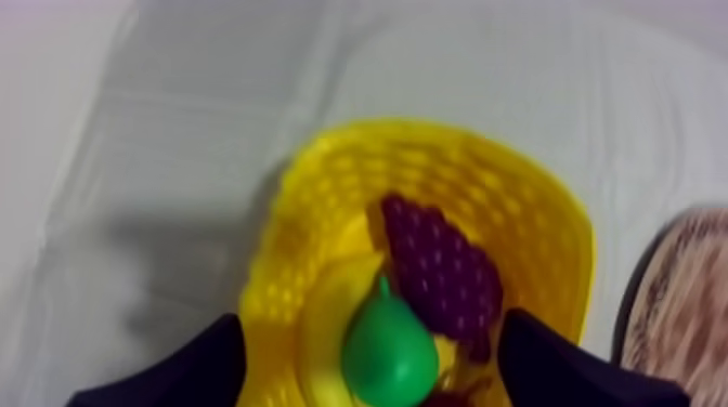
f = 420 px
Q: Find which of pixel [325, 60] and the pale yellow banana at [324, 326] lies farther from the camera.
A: Farther: pixel [325, 60]
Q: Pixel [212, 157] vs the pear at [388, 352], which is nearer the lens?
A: Should be the pear at [388, 352].
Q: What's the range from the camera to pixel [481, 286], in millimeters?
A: Its depth is about 286 mm.
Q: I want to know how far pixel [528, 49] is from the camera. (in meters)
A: About 0.390 m from the camera.
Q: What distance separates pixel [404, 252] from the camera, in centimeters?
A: Around 29.0 cm.
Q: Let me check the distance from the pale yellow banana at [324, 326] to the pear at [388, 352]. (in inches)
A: I'd say 2.1 in.
